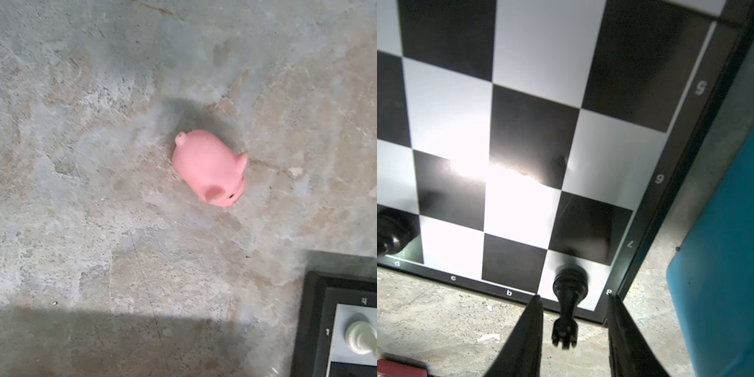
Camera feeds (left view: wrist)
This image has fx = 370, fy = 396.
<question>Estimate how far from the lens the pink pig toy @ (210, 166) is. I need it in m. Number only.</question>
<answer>0.200</answer>
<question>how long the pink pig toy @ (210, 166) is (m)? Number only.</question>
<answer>0.044</answer>
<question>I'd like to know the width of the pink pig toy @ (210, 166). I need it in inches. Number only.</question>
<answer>1.2</answer>
